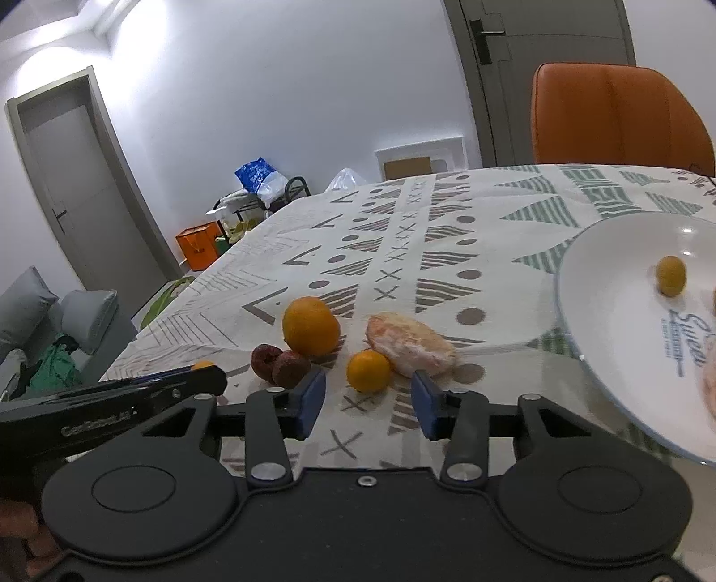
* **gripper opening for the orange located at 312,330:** 36 mm
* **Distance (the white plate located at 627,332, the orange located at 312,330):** 195 mm
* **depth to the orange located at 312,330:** 206 mm
